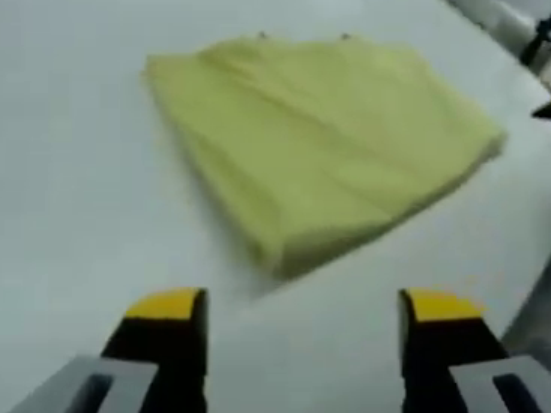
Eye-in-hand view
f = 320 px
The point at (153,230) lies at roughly 6.9 inches from the camera.
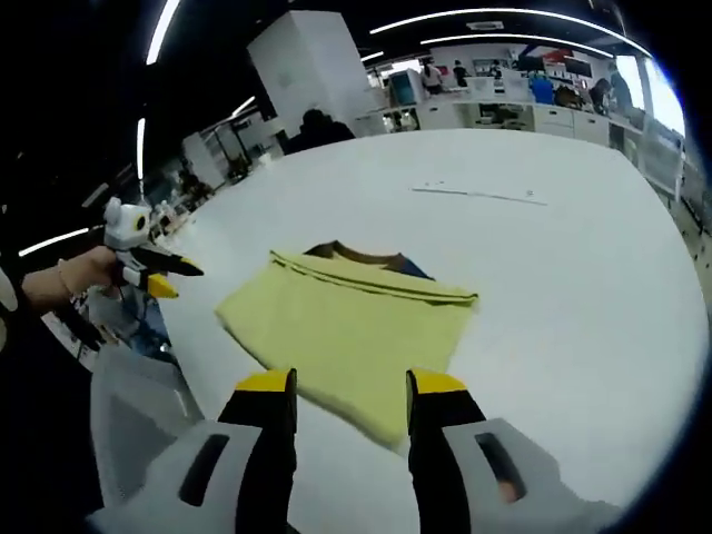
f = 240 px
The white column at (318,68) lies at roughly 79.0 inches from the camera.
